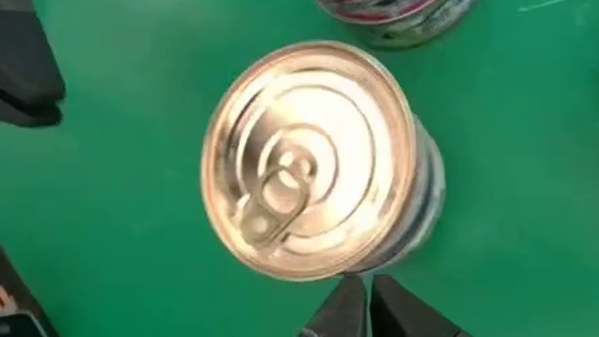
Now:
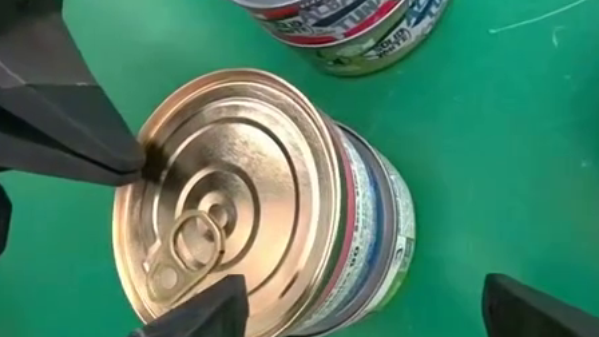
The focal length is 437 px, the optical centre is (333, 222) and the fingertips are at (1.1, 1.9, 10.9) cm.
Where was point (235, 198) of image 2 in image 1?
[315, 152]
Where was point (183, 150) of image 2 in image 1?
[264, 113]
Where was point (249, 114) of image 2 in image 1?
[325, 81]
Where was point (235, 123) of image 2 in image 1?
[313, 89]
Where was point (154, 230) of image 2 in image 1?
[240, 185]
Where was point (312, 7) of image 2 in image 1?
out of view
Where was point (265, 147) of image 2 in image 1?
[342, 109]
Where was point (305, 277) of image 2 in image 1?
[385, 211]
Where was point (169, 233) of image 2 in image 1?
[256, 187]
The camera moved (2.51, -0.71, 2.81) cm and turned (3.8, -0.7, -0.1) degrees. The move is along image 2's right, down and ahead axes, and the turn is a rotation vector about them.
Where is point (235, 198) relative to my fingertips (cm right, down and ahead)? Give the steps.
In image 1: (315, 152)
Lens distortion: small
Corrected for the turn = (315, 152) rotated by (-3.8, 0.7, 0.1) degrees = (321, 181)
Shift in x = 321 - 235 = 86 px
Pixels from centre = 321 - 333 = -12 px
Depth = (focal length * move right - pixels from centre * move ahead) / shift = (437 * 2.51 - (-12) * 2.81) / 86 = (1096.87 - (-33.72)) / 86 = 1130.59 / 86 = 13.1 cm
Right of the camera = (x - centre x) * depth / focal length = (235 - 333) * 13.1 / 437 = -2.9 cm
Down from the camera = (y - centre y) * depth / focal length = (198 - 222) * 13.1 / 437 = -0.7 cm
Offset = (right, down, depth) - fingertips = (-2.9, -0.7, 13.1) - (1.1, 1.9, 10.9) = (-4.0, -2.6, 2.2) cm
Is that point where the fingertips would close? no
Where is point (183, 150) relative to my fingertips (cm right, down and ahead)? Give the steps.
In image 1: (264, 113)
Lens distortion: small
Corrected for the turn = (264, 113) rotated by (-3.8, 0.7, 0.1) degrees = (271, 143)
Shift in x = 271 - 183 = 88 px
Pixels from centre = 271 - 333 = -62 px
Depth = (focal length * move right - pixels from centre * move ahead) / shift = (437 * 2.51 - (-62) * 2.81) / 88 = (1096.87 - (-174.22)) / 88 = 1271.09 / 88 = 14.4 cm
Right of the camera = (x - centre x) * depth / focal length = (183 - 333) * 14.4 / 437 = -4.9 cm
Down from the camera = (y - centre y) * depth / focal length = (150 - 222) * 14.4 / 437 = -2.4 cm
Offset = (right, down, depth) - fingertips = (-4.9, -2.4, 14.4) - (1.1, 1.9, 10.9) = (-6.0, -4.3, 3.5) cm
Is that point where the fingertips would close? no
